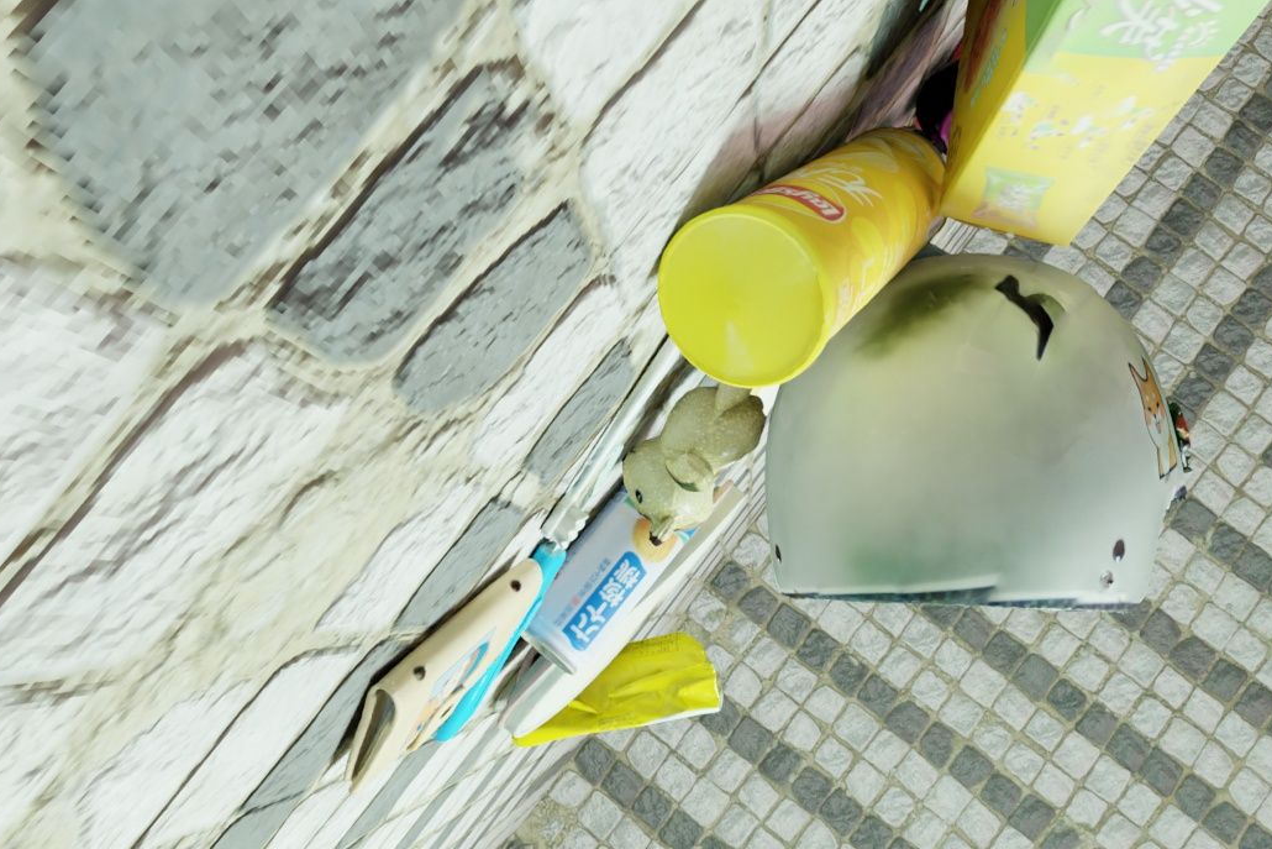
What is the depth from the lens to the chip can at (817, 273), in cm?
51.4
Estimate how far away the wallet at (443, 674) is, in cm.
54.7
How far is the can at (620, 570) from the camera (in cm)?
68.8
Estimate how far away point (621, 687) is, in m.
0.890
